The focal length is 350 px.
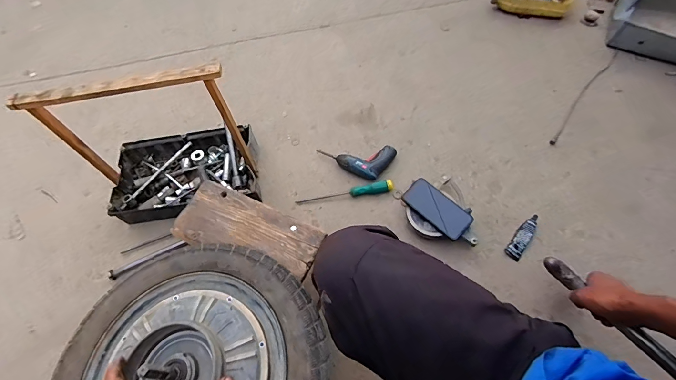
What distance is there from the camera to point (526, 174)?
0.895 metres

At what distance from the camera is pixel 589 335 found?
0.693 meters

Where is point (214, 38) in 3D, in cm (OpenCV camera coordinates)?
(-45.1, -55.4, 126.5)

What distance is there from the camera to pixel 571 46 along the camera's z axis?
104.8 centimetres

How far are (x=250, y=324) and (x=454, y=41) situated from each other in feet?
3.553

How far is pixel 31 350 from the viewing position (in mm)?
778

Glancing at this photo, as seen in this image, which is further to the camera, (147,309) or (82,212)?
(82,212)

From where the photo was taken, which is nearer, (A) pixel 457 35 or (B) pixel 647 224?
(B) pixel 647 224

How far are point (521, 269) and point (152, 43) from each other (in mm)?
1417

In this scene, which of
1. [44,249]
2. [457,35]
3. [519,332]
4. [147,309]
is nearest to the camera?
[519,332]

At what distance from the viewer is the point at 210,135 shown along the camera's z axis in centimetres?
97.2

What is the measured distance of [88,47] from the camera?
1.295 metres

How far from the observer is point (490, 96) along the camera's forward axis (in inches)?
40.20

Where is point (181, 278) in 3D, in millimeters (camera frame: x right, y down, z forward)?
(-232, 131, 515)

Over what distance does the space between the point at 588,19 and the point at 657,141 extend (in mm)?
473

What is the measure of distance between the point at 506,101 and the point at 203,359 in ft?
3.247

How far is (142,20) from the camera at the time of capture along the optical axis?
4.438 ft

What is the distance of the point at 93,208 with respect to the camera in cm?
93.6

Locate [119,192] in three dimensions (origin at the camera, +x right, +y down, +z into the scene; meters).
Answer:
(-0.559, 0.007, 0.887)

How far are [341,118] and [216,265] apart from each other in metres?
0.658

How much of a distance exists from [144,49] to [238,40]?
359mm

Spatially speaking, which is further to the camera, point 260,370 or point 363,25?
point 363,25

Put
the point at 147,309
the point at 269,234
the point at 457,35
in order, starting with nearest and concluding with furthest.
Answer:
1. the point at 147,309
2. the point at 269,234
3. the point at 457,35
